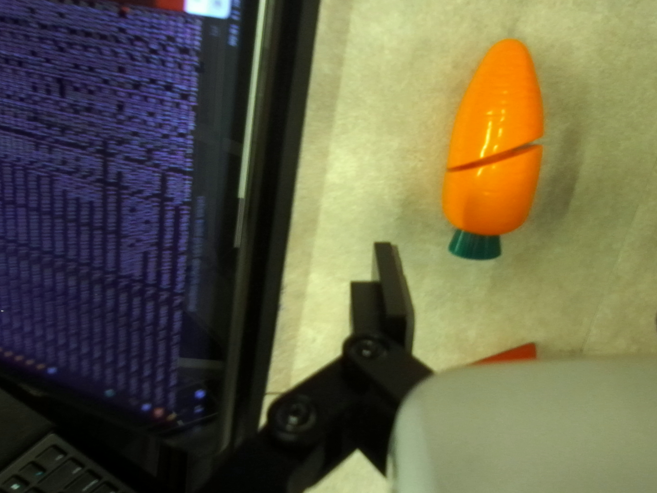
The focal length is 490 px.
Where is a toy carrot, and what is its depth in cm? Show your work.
Location: (493, 191)
Endpoints: (478, 259), (513, 39)
Span in the image = √((513 - 478)² + (259 - 39)²) = 223 px
Actual span ≈ 8.3 cm
Depth = focal length · actual span / span in the image = 490 · 8.3 / 223 = 18.2 cm
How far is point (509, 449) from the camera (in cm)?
6.8
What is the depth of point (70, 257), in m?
0.20
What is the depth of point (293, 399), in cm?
9.9
